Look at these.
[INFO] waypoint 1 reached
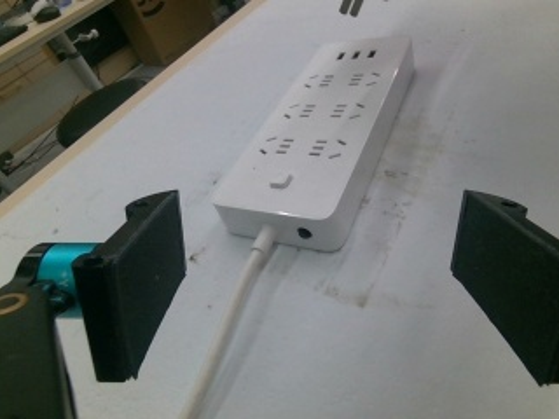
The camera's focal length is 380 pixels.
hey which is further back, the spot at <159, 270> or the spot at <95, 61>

spot at <95, 61>

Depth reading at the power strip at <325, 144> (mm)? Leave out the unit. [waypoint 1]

252

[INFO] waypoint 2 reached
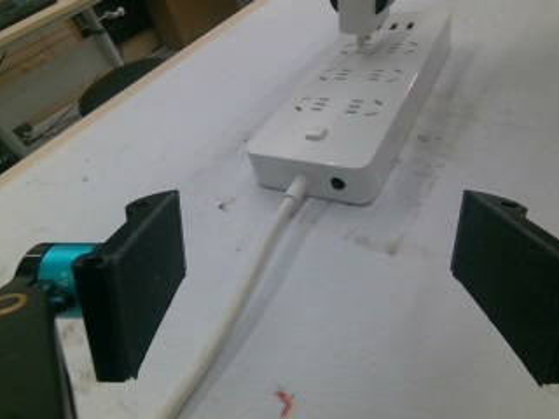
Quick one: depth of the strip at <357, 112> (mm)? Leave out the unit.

246

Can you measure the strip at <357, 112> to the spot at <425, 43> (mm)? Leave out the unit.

104

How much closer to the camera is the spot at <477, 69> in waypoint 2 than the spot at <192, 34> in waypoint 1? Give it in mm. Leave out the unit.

2730

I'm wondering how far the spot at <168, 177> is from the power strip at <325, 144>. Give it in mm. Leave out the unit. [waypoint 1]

155

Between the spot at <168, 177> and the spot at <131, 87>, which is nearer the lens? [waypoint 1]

spot at <168, 177>

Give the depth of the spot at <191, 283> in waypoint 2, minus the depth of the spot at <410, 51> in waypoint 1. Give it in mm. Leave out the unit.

-104

